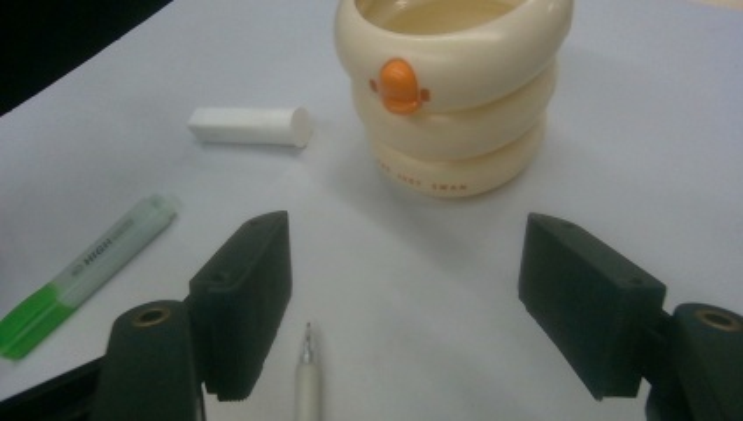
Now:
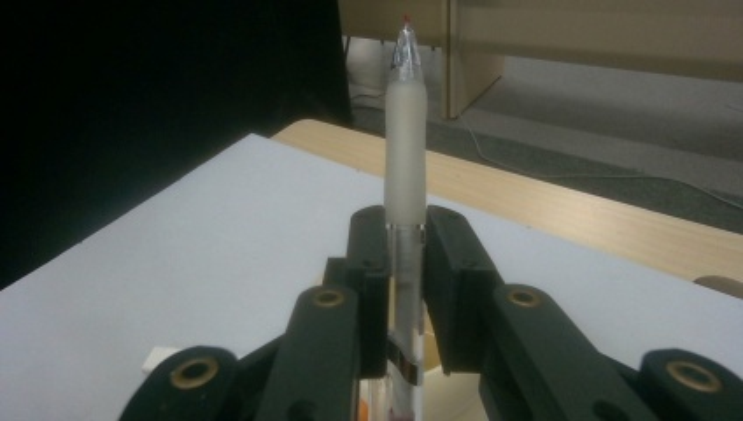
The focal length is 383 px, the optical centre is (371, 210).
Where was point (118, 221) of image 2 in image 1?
[151, 19]
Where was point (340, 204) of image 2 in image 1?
out of view
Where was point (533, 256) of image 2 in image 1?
[611, 17]
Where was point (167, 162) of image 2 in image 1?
out of view
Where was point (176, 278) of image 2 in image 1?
[213, 62]
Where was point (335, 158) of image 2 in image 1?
out of view
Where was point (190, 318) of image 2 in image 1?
[230, 93]
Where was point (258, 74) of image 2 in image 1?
out of view
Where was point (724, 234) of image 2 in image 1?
out of view
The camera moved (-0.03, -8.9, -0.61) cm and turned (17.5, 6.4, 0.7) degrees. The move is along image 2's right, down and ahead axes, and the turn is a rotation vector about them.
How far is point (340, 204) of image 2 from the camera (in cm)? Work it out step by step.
In image 1: out of view, so can't triangulate
Estimated depth ~ 40.9 cm
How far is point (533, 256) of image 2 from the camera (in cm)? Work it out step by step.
In image 1: (611, 17)
Lens distortion: small
With the camera's turn undone = (611, 17) rotated by (-17.5, -6.4, -0.7) degrees = (535, 152)
Shift in y = 152 - 256 = -104 px
Pixels from centre = 152 - 210 = -58 px
Depth = (focal length * move down - pixels from centre * move ahead) / shift = (383 * (-8.9) - (-58) * (-0.61)) / (-104) = (-3408.7 - 35.38) / (-104) = -3444.08 / (-104) = 33.1 cm
